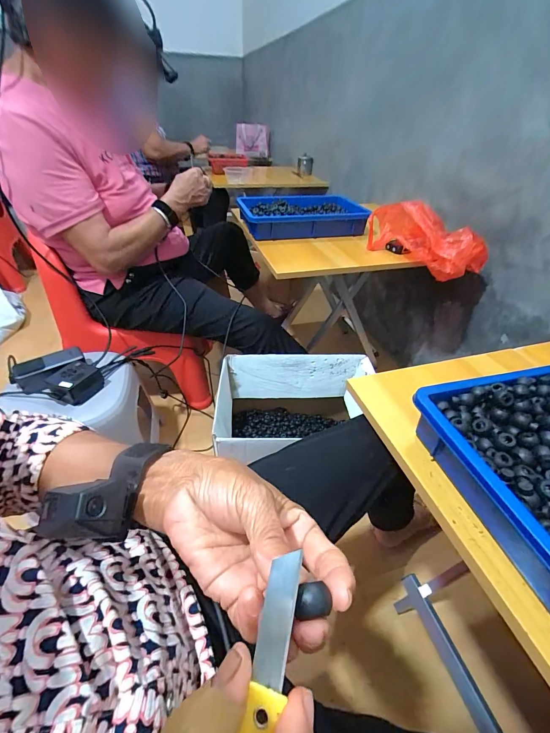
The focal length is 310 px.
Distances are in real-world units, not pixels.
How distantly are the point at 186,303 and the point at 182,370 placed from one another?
10.06 inches

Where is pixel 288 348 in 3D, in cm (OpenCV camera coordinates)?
(3.9, -5.2, 91.4)

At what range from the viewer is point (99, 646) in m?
0.215

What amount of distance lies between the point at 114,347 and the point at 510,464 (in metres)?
0.902

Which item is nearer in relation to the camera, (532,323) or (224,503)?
(224,503)

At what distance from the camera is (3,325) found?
131.1 centimetres

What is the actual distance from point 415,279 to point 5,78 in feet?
3.757

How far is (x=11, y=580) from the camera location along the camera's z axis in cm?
21.1

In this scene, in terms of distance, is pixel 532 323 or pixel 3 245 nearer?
pixel 532 323

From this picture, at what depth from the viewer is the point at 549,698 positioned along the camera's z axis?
1.799ft

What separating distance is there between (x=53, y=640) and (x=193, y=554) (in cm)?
11.4

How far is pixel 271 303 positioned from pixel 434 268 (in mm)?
929

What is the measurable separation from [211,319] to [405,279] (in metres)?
0.693

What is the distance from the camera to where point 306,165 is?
182.2 centimetres

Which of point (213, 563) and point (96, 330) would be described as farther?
point (96, 330)

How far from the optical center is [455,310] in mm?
1063

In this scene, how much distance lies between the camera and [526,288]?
0.817m

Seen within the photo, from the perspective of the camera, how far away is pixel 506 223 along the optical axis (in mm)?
862

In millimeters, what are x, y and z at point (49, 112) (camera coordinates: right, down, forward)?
(-458, -515, 639)

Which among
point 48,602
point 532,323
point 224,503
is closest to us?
point 224,503

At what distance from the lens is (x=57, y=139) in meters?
0.623

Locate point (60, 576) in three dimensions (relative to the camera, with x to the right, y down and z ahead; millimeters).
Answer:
(-166, 163, 244)

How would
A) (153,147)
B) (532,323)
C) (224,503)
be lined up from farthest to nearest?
(153,147) > (532,323) > (224,503)
